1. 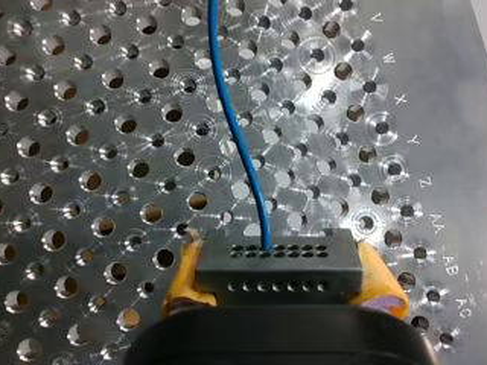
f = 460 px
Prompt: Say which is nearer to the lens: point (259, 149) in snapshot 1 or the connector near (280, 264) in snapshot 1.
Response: The connector near (280, 264) in snapshot 1.

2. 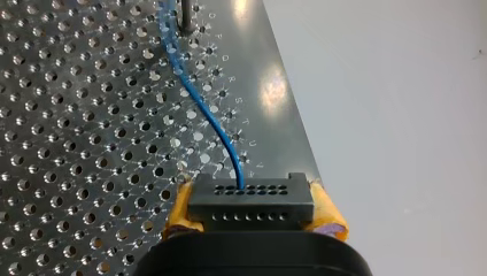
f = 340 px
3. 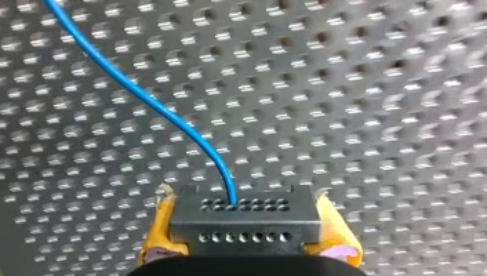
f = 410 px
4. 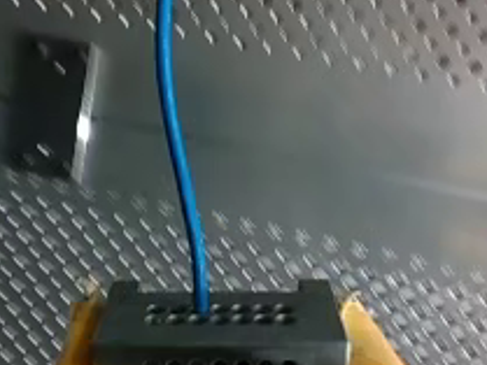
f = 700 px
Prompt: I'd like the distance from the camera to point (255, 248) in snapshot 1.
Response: 4.6 inches.

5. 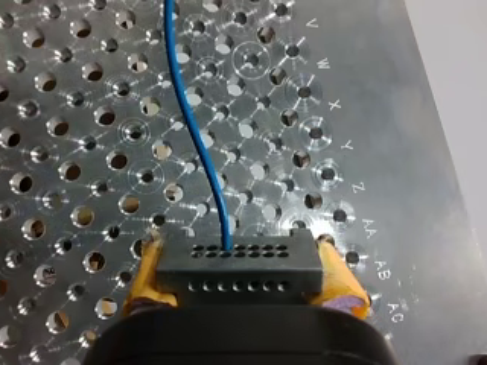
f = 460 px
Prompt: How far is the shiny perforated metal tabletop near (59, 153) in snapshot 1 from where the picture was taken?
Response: 7.8 inches.

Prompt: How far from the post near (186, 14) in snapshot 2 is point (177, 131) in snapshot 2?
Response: 3.8 inches.

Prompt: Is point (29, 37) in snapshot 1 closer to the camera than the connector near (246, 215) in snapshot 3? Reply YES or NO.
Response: NO.

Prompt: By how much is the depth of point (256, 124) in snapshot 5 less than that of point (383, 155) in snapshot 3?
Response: 1.7 inches.

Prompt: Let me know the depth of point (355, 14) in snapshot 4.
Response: 18.3 inches.

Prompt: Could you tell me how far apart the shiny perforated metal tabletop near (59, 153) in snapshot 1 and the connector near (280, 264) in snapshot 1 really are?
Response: 5.0 inches.

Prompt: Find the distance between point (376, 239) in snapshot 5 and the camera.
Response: 8.4 inches.

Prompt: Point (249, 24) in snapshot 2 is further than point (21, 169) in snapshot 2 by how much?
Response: 1.7 inches.

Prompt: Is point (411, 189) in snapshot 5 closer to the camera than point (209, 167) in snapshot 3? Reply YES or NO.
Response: YES.

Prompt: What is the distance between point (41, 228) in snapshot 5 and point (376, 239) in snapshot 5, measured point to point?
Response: 5.8 inches.

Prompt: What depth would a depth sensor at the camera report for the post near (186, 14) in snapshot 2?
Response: 11.2 inches.

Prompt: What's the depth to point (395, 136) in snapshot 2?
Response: 12.9 inches.

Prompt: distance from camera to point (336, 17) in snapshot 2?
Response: 13.1 inches.

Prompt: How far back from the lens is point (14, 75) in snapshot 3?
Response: 10.2 inches.

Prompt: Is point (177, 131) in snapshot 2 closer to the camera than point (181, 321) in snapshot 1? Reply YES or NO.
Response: NO.

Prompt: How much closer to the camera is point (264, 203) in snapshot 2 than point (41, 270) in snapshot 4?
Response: 16.1 inches.

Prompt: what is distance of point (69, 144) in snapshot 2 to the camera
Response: 11.0 inches.

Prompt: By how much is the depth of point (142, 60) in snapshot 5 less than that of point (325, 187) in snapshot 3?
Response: 2.5 inches.

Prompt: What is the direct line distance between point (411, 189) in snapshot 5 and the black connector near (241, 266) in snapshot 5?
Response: 5.4 inches.

